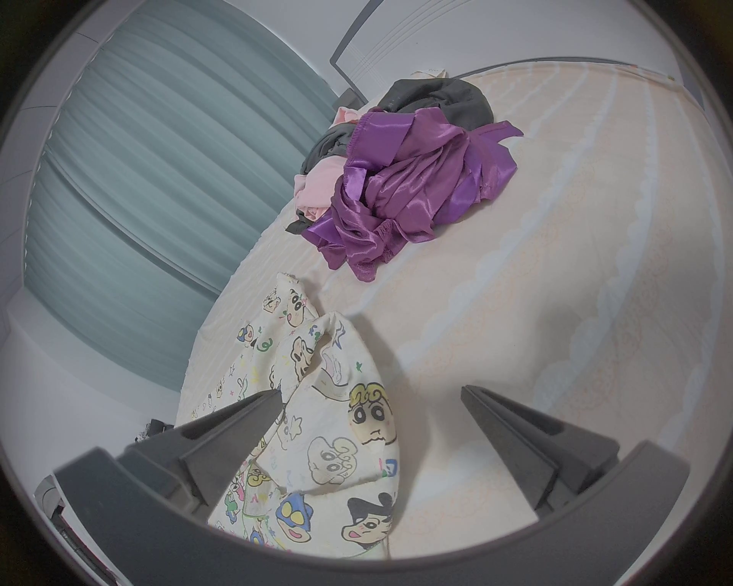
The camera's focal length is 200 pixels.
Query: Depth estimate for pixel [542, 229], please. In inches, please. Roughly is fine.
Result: around 4 inches
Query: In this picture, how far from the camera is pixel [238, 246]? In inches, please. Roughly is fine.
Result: around 50 inches
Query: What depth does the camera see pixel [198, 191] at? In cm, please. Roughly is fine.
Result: around 98 centimeters
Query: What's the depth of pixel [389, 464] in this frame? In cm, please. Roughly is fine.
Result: around 9 centimeters
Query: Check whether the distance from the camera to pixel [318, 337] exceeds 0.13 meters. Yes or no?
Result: yes
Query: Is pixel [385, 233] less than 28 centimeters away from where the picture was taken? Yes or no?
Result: yes
